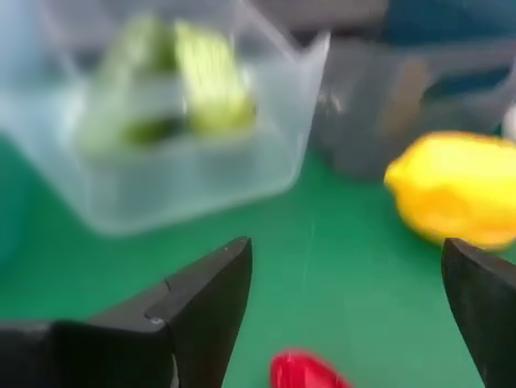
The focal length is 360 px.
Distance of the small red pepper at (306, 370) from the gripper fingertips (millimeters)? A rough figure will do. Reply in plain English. The distance from the fingertips to the small red pepper at (306, 370) is 48 mm.
